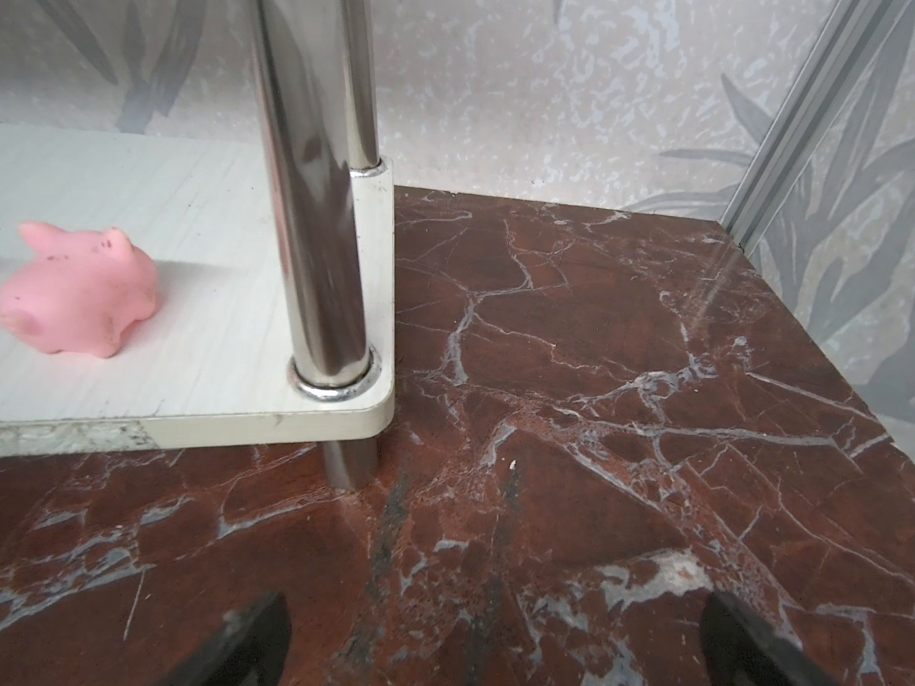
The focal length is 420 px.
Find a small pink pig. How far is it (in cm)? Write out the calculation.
Pixel: (81, 292)
Edge pixels: (71, 351), (81, 231)
Size in pixels = √((81 - 71)² + (351 - 231)²) = 120 px
Physical size ≈ 3.8 cm
Distance from the camera = focal length × physical size / size in pixels = 420 × 3.8 / 120 = 13.3 cm
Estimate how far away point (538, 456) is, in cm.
21.7
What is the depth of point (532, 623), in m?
0.166
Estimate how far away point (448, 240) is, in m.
0.340
